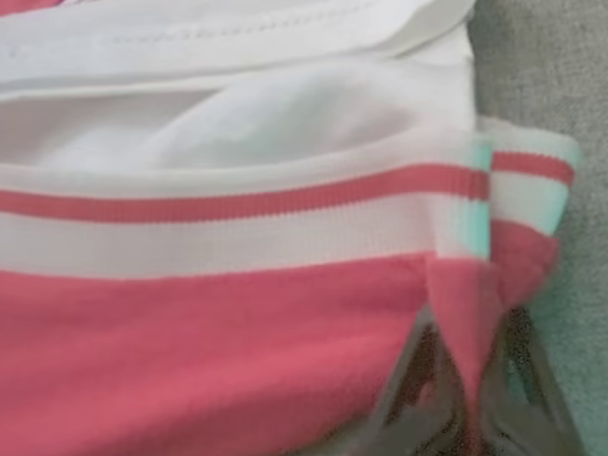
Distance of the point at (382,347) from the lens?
10.0 centimetres
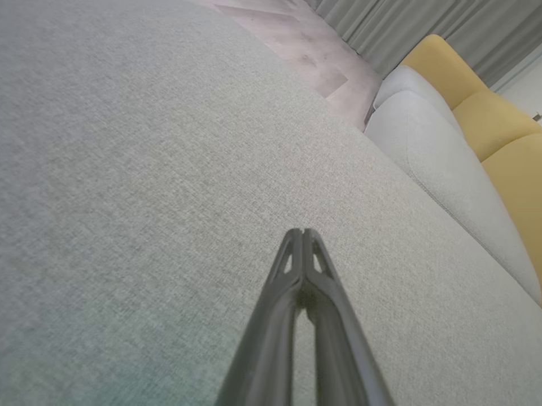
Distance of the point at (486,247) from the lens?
60.0 centimetres
